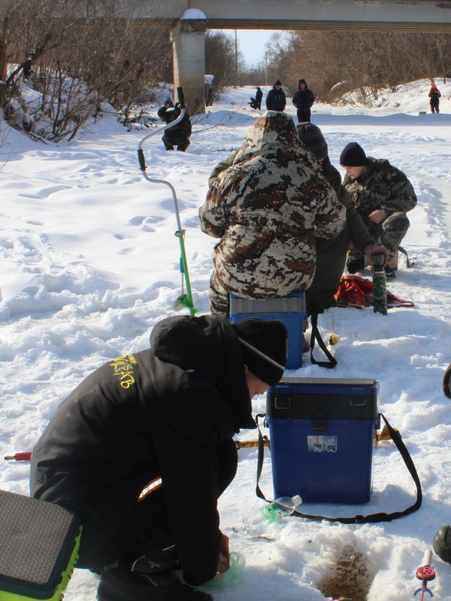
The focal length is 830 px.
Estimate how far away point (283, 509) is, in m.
3.28
